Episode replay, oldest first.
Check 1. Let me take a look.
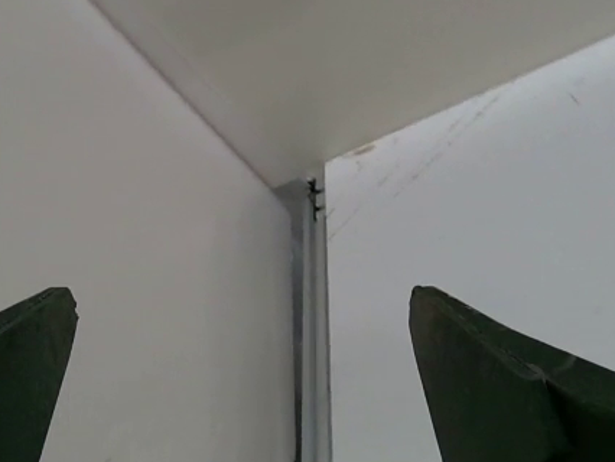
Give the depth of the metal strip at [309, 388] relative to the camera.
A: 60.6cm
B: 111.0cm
A

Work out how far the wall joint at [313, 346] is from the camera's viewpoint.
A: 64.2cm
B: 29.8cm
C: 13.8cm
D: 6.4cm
A

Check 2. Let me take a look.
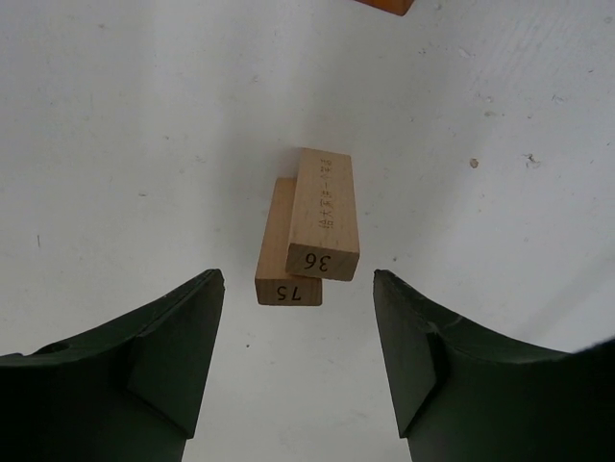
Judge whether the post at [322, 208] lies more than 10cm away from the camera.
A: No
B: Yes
B

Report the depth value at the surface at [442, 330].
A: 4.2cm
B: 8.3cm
B

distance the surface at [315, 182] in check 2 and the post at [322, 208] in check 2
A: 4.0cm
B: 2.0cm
B

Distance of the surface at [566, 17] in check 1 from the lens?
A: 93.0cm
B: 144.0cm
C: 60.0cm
C

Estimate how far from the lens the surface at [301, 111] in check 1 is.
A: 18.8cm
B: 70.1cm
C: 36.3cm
B

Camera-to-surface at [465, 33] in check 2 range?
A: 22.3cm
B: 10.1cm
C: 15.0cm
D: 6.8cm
C

